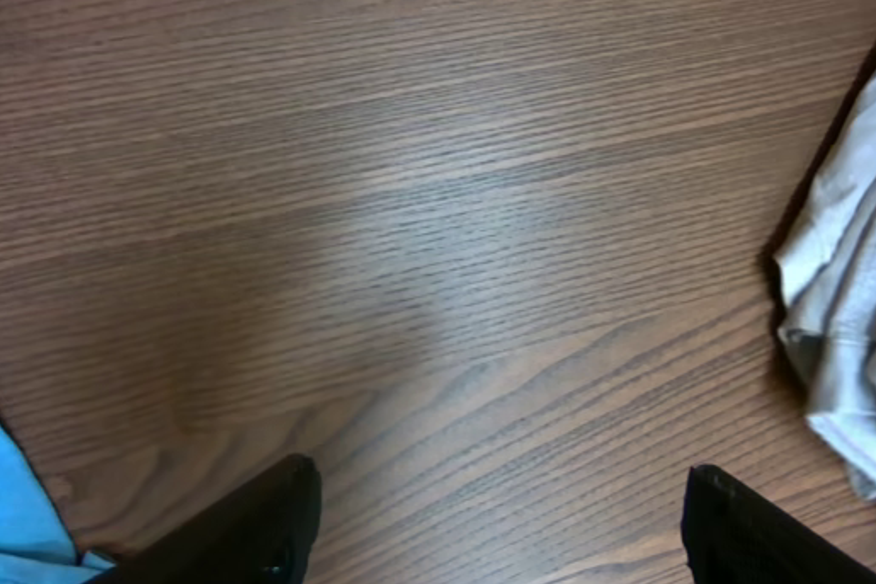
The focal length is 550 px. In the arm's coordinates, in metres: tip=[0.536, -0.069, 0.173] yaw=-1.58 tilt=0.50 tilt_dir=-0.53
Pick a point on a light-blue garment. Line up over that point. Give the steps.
Light-blue garment: pixel (17, 554)
Going straight down, the gripper lands at: (408, 347)
Error right in the picture ≈ -0.160 m
Error up in the picture ≈ -0.081 m
Picture right, in the arm's axes = (cos(yaw), sin(yaw)) = (cos(-1.58), sin(-1.58)) = (-0.009, -1.000)
Picture up, in the arm's axes = (-sin(yaw), cos(yaw)) = (1.000, -0.009)
Move = error right × picture right + error up × picture up = -0.160 × (-0.009, -1.000) + (-0.081) × (1.000, -0.009) = (-0.080, 0.161) m
Goal = tip + move = (0.536, -0.069) + (-0.080, 0.161) = (0.456, 0.092) m
Distance to move = √((-0.080)² + 0.161²) = 0.180 m
Lined up before moving (within 0.02 m)? 0.180 ≥ 0.02, so no
